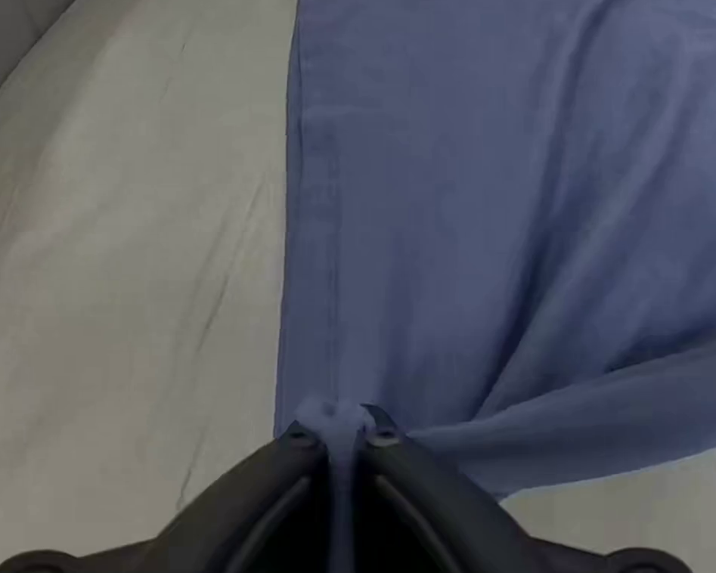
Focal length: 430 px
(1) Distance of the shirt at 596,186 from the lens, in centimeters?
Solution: 18.6cm
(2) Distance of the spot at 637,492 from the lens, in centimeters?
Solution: 13.4cm
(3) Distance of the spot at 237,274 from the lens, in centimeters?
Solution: 20.1cm
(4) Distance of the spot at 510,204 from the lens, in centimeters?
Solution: 19.1cm
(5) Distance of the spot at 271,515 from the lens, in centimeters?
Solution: 7.2cm
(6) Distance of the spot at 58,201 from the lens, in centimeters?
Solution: 24.9cm
